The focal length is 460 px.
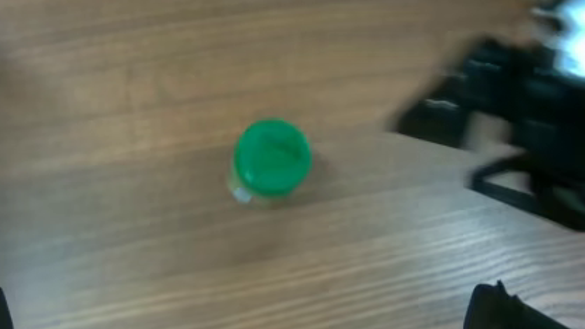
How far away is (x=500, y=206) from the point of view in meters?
0.530

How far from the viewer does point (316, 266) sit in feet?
1.514

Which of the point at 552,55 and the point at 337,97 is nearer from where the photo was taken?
the point at 552,55

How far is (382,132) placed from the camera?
52.0cm

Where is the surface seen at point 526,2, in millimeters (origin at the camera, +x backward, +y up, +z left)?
(-625, 214, -306)

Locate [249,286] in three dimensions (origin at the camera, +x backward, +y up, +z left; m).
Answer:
(-0.440, -0.117, 0.042)

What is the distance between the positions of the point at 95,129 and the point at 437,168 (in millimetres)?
370

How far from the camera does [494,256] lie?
1.680 feet

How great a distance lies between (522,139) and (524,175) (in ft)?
0.091

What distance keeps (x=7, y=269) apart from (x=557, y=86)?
445 mm

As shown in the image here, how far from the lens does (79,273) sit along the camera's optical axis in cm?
40.4

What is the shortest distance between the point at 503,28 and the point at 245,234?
42.4 centimetres

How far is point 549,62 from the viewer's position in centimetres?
27.7

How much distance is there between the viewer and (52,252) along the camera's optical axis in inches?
15.85

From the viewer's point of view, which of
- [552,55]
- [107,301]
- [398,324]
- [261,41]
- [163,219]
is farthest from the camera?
[261,41]

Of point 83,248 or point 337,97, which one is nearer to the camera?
point 83,248

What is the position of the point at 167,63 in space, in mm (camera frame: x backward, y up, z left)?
(-480, 110, 137)

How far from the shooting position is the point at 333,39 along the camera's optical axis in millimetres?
539

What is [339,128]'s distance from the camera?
509 mm

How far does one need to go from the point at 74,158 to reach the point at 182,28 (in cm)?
18.6

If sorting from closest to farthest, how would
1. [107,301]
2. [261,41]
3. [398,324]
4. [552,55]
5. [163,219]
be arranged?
[552,55] → [107,301] → [163,219] → [398,324] → [261,41]

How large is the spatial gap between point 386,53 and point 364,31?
0.038m

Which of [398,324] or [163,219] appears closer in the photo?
[163,219]
